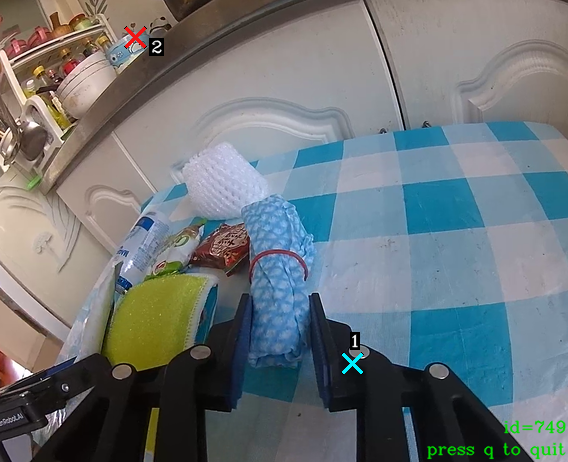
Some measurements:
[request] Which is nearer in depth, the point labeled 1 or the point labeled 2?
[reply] the point labeled 1
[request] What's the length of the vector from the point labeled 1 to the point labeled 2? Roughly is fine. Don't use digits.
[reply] twenty-six inches
